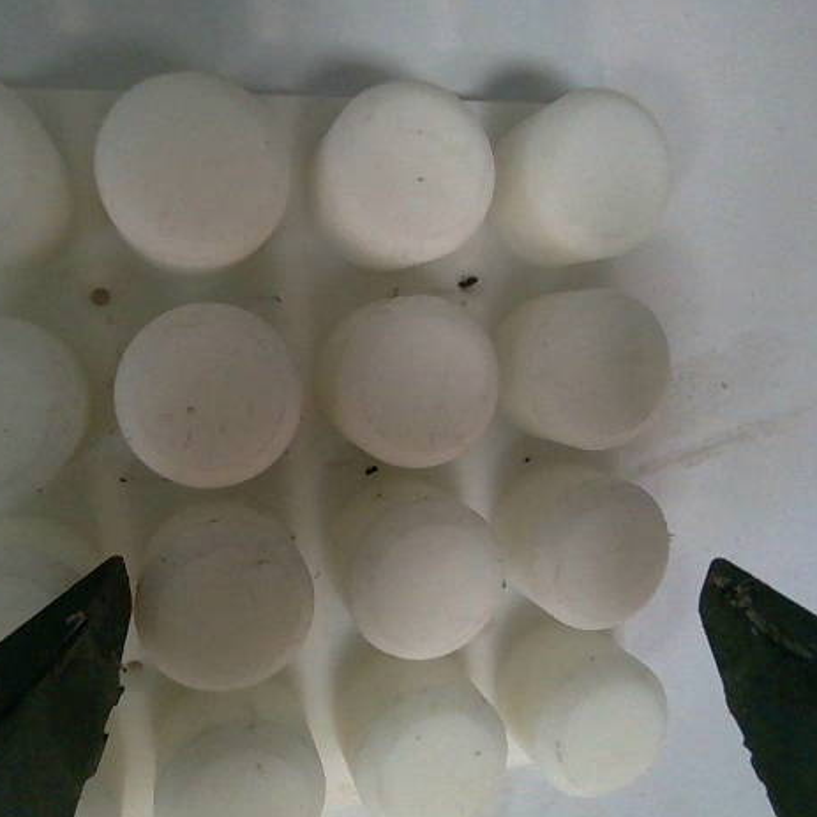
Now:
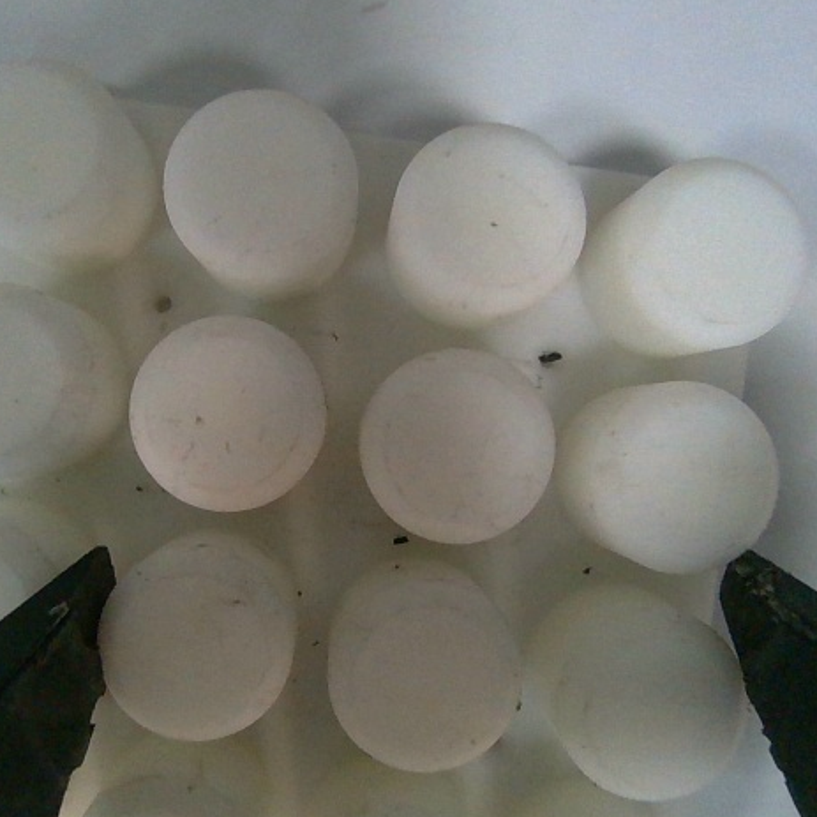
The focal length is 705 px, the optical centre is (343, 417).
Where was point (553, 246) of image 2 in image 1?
moved
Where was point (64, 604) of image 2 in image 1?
on the gripper
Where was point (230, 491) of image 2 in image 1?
moved
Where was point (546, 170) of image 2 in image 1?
moved
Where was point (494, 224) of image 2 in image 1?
moved
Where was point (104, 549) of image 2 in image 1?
on the gripper
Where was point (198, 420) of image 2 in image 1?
moved
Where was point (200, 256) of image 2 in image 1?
moved
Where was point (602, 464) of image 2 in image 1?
moved
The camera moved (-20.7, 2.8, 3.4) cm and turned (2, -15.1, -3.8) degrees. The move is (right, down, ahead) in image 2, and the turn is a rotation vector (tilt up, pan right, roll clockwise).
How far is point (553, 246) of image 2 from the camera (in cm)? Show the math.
In image 1: it moved, so can't triangulate
Depth by eye ≈ 9.2 cm
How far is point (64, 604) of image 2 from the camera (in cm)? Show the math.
In image 1: it moves with the camera, so can't triangulate
Depth by eye ≈ 8.7 cm
